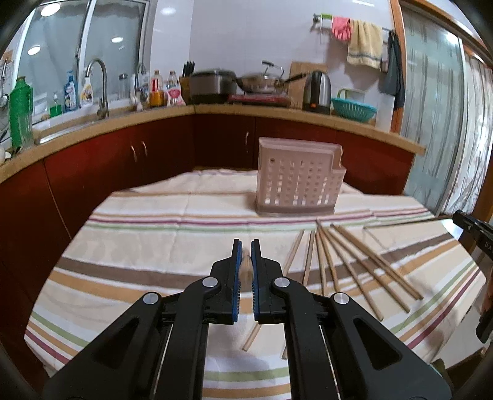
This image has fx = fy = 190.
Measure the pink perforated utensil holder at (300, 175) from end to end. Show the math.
Physical size ≈ 15.6 cm
Edge pixels: (299, 214), (303, 140)
Size in pixels = √((303 - 299)² + (214 - 140)²) = 74 px
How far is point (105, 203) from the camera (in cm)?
38.5
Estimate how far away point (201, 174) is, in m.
0.586
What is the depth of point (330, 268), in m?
0.266
